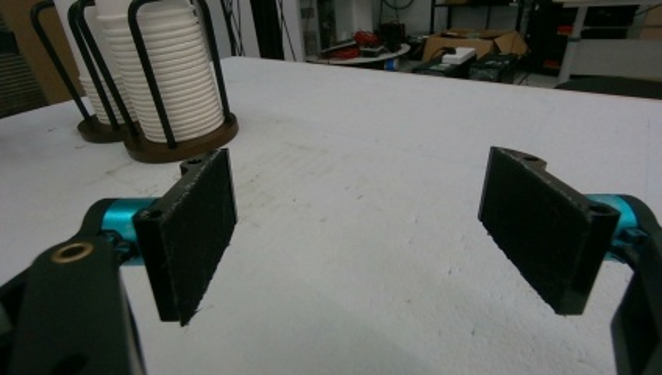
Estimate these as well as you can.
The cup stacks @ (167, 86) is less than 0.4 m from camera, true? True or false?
True
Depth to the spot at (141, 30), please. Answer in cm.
25.9 cm
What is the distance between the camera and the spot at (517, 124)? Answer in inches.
11.8 in
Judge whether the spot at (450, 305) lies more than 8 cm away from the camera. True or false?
True
